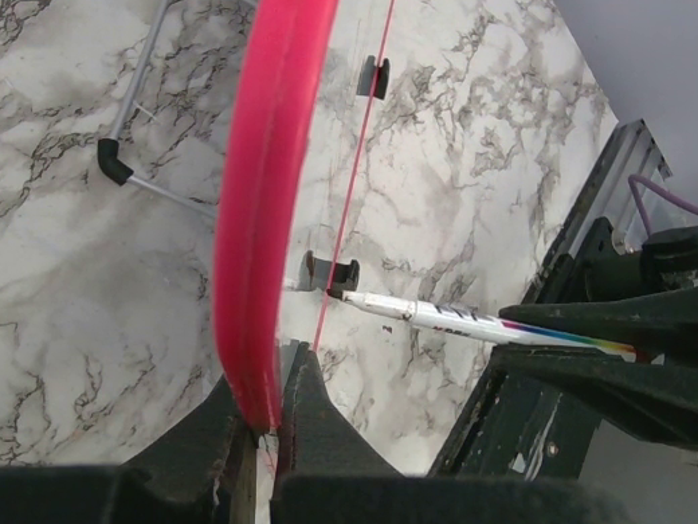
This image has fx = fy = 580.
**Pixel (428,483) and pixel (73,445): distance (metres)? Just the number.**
0.268

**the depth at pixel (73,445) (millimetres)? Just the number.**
255

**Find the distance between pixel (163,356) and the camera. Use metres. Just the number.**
0.295

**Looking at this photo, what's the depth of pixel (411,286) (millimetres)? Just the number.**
438

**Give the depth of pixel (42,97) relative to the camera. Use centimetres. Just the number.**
28.5

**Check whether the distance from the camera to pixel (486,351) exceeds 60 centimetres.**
No

